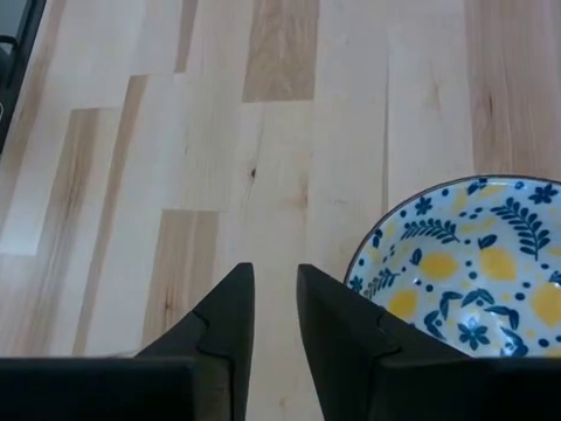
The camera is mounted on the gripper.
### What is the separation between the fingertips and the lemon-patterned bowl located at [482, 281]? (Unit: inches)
4.8

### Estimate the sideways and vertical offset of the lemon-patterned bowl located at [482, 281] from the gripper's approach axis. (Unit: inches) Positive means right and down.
(4.0, 1.4)

